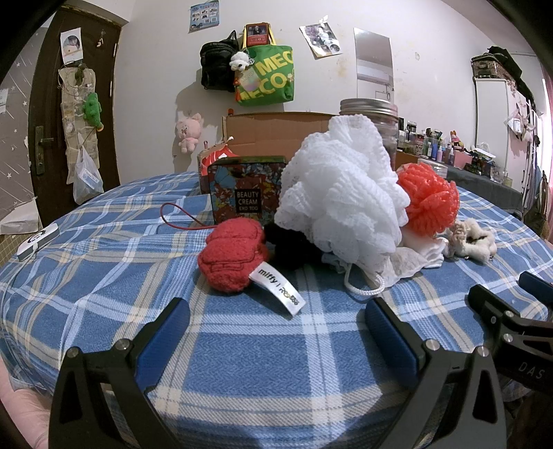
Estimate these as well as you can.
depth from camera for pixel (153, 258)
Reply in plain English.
Its depth is about 153 mm.
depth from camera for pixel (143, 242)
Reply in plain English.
Its depth is about 167 mm.
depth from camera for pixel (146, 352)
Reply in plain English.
Its depth is about 62 mm.
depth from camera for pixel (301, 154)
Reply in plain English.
Its depth is about 116 mm.
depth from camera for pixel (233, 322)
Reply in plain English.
Its depth is about 104 mm.
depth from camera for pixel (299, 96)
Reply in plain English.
Its depth is about 1108 mm.
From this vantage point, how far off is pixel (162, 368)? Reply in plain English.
Roughly 71 mm from the viewpoint.
